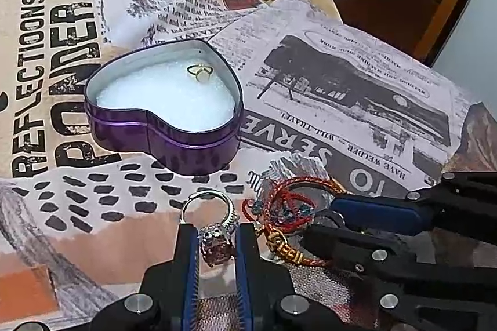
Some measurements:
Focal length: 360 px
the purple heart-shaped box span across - 0.094 meters
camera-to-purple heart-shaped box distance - 0.200 meters
